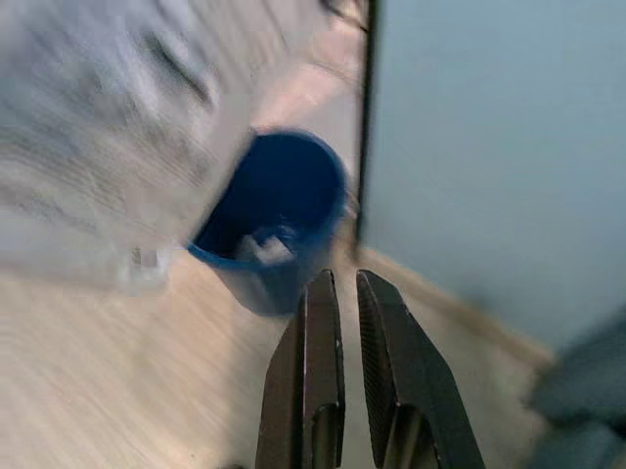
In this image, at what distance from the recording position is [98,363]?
0.799 meters

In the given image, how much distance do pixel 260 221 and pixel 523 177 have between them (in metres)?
0.538

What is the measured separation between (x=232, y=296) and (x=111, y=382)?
0.283m

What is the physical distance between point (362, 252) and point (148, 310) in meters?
0.480

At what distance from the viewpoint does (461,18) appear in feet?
1.272

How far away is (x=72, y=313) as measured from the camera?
0.870m

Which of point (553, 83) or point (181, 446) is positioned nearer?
point (553, 83)

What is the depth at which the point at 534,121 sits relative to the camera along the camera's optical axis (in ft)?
1.382

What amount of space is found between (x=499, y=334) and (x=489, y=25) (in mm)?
617

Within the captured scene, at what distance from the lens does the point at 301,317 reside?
8.6 cm

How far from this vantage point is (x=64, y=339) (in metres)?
0.837

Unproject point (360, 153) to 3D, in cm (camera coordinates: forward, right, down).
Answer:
(64.0, 7.5, -12.4)

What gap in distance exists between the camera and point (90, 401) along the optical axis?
0.760 m

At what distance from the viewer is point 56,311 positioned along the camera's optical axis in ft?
2.878

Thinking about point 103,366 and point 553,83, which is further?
point 103,366

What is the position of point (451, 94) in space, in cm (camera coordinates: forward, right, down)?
(46.0, 15.9, -15.8)

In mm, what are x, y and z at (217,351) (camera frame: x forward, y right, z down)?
(792, -192, 241)

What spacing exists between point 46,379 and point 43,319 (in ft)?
0.465

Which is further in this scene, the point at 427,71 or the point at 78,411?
the point at 78,411

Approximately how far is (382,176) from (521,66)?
0.291 meters

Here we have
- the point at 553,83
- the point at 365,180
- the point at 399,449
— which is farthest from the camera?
the point at 365,180

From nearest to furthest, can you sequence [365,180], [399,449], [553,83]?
[399,449] < [553,83] < [365,180]

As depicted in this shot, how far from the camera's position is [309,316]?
3.29 inches
